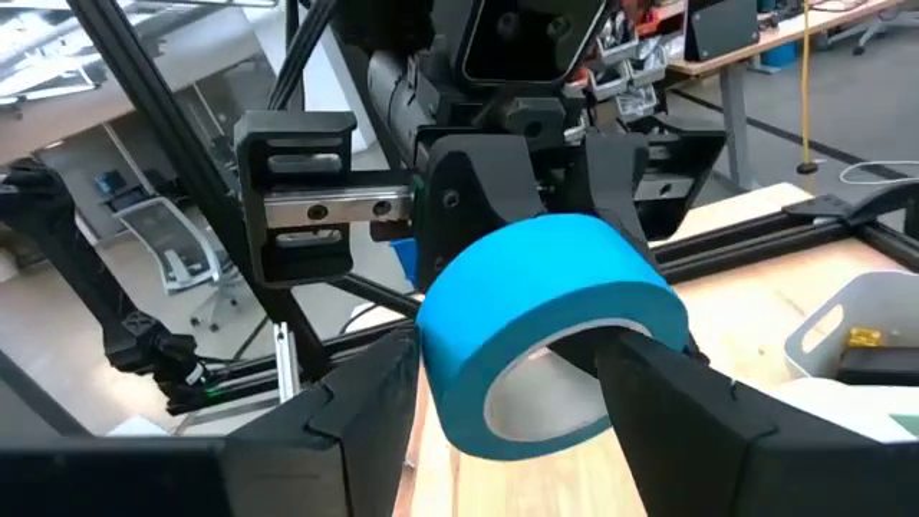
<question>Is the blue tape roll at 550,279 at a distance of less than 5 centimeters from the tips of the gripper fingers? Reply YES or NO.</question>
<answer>YES</answer>
